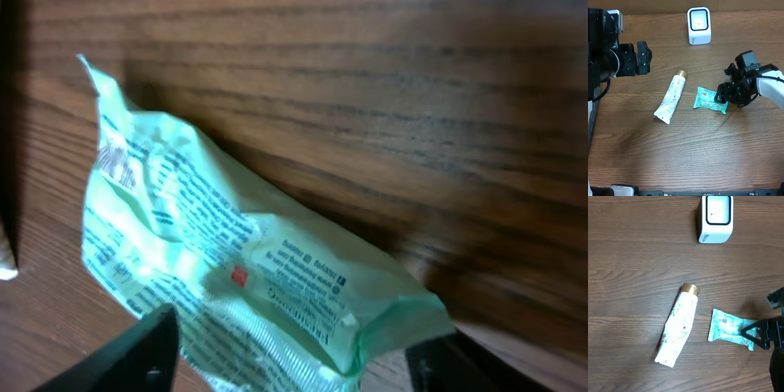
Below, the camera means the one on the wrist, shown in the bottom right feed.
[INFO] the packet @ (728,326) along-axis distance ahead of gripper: 32.4 centimeters.
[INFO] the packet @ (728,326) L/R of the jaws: Right.
